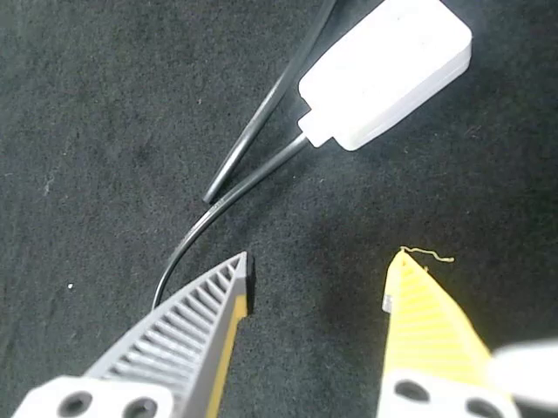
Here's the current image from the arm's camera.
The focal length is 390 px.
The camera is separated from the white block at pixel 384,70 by 12 cm.
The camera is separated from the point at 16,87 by 22 cm.
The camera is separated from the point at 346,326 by 14 cm.
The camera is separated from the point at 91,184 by 19 cm.
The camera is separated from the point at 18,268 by 20 cm.
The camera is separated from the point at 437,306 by 10 cm.
